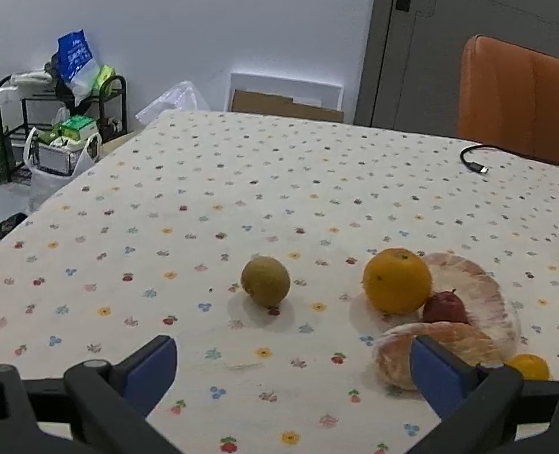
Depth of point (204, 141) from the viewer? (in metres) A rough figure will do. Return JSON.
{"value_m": 0.44}
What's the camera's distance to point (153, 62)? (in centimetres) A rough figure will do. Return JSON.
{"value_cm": 169}
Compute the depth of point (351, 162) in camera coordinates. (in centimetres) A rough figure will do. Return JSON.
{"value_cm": 43}
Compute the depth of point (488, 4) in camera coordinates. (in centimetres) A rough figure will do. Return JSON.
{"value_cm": 139}
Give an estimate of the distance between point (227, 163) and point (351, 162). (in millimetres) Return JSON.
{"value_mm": 125}
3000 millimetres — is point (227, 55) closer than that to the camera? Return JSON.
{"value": true}
